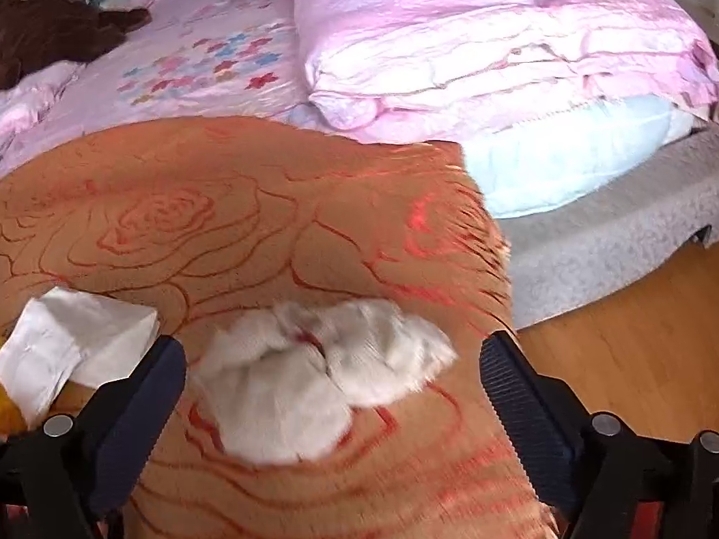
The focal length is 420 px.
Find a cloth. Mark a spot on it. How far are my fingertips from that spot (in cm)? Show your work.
Where the fingertips would meet: pixel (336, 346), depth ≈ 12.9 cm
Cloth: pixel (281, 380), depth ≈ 12.5 cm
Forward = object depth - fingertip depth = 12.5 - 12.9 = -0.4 cm
Right of the fingertips ≈ -1.7 cm
Down from the fingertips ≈ 1.0 cm
Straight-line distance = √(forward² + right² + down²) = √((-0.4)² + (-1.7)² + 1.0²) = 2.0 cm
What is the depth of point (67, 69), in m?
1.062
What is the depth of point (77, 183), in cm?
31.9
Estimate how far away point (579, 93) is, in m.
0.557
